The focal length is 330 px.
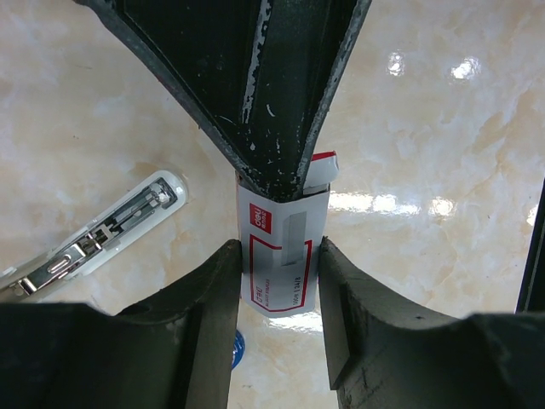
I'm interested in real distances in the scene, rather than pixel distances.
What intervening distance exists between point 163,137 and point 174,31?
0.159m

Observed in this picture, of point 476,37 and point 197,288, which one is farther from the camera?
point 476,37

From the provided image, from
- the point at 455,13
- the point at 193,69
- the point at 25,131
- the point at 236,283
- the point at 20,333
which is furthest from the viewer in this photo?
the point at 25,131

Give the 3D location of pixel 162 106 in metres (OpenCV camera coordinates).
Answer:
(-0.079, -0.067, 0.228)

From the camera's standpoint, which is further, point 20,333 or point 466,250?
point 466,250

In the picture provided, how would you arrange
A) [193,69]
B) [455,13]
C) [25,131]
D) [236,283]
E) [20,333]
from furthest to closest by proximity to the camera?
[25,131] → [455,13] → [236,283] → [193,69] → [20,333]

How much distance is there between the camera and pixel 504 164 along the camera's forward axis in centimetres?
22.5

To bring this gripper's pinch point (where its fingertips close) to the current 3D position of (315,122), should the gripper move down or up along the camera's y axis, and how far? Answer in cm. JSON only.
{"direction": "up", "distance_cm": 4.4}

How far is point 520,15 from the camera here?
0.210 metres

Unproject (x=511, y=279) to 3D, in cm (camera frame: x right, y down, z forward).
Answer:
(17.0, 5.4, 23.8)

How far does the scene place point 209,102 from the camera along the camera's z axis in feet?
0.305

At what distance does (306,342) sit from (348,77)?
194mm

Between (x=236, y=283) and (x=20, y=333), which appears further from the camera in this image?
(x=236, y=283)

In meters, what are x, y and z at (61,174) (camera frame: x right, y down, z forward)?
(-0.156, -0.022, 0.238)

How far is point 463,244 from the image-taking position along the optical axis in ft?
0.773

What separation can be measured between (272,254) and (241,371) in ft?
0.568

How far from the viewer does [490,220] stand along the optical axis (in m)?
0.232

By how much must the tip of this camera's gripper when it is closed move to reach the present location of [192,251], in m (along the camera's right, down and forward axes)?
(-0.063, 0.015, 0.095)

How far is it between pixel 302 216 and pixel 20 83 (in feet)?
0.768

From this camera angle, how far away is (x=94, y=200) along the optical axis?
24.1 cm

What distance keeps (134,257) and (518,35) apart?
0.303m

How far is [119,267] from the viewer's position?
0.249m

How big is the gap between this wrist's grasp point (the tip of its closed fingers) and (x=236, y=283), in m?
0.031

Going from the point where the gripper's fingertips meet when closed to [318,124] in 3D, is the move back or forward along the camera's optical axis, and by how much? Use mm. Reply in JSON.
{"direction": "back", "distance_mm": 48}

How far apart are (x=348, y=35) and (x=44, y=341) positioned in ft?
0.280

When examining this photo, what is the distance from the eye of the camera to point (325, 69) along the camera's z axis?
0.089 metres

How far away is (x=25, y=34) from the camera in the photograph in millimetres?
223
